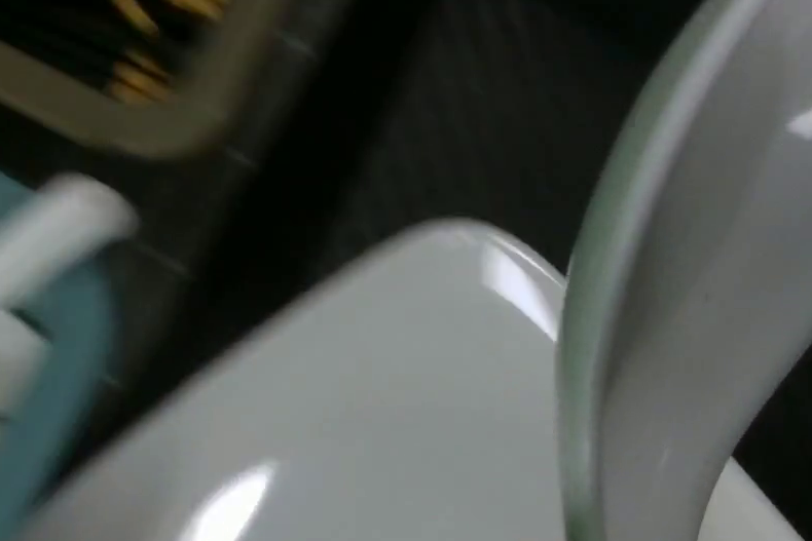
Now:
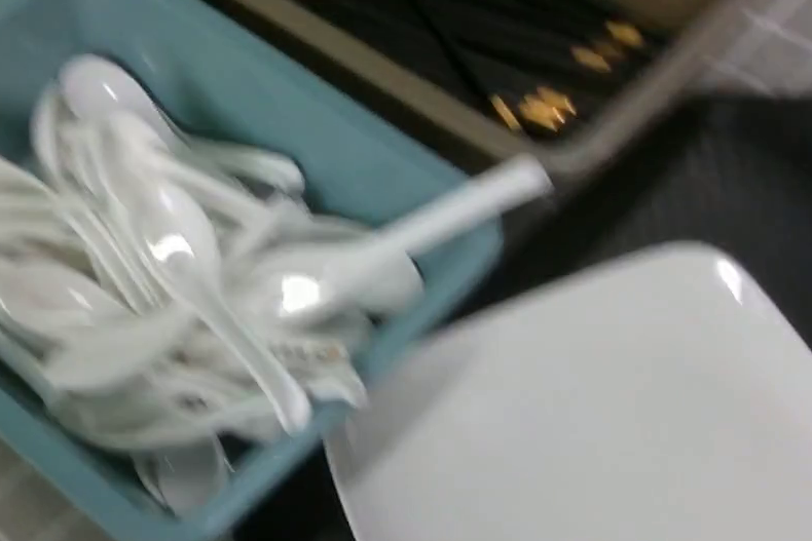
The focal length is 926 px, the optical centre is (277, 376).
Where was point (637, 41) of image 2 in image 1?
out of view
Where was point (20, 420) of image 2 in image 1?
out of view
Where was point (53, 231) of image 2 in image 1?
out of view
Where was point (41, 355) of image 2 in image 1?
out of view
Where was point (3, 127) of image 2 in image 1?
out of view
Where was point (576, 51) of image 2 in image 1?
out of view
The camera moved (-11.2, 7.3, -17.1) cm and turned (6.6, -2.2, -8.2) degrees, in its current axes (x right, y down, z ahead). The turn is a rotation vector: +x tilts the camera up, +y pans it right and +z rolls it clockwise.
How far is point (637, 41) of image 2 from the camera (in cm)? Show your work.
Same point in image 1: out of view, so can't triangulate
Estimated depth: about 55.8 cm
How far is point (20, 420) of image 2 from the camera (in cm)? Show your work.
Same point in image 1: out of view, so can't triangulate
Estimated depth: about 39.8 cm
